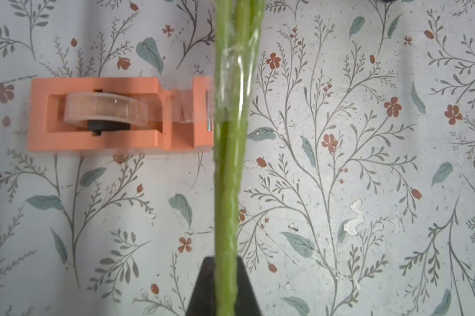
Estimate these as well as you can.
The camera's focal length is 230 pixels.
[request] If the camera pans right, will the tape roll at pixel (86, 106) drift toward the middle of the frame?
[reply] no
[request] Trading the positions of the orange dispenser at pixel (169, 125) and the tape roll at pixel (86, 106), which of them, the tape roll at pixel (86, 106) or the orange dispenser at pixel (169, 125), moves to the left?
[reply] the orange dispenser
